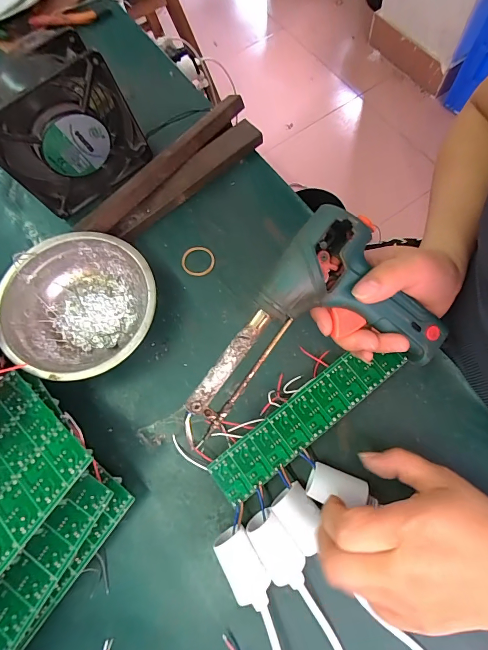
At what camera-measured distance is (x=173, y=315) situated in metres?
0.350

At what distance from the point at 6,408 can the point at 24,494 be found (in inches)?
2.65

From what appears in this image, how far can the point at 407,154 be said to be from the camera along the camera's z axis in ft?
4.566

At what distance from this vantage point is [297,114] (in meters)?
1.333

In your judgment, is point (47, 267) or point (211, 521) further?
point (47, 267)

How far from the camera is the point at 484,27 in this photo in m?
0.982

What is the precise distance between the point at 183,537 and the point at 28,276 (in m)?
0.259

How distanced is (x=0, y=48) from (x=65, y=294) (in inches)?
14.74

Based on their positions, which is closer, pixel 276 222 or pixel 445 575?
pixel 445 575

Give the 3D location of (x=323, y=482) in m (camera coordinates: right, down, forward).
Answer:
(0.064, 0.119, 0.267)

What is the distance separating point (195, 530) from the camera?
0.297 m

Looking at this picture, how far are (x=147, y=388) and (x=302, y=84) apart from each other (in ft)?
4.835

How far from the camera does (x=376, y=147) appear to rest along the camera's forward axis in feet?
4.615

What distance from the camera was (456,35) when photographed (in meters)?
1.086

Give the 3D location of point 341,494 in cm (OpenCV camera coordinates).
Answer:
(7.5, 12.5, 26.0)

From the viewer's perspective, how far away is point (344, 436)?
11.76 inches

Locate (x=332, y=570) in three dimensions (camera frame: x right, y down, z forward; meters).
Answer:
(0.055, 0.144, 0.209)

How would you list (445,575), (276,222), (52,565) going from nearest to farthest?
(445,575)
(52,565)
(276,222)

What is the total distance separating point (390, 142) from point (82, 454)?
1607mm

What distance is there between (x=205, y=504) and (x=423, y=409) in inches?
7.94

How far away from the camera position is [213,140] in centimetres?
38.2

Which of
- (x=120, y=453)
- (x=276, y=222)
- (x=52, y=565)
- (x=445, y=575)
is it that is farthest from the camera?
(x=276, y=222)

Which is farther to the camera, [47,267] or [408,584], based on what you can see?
[47,267]
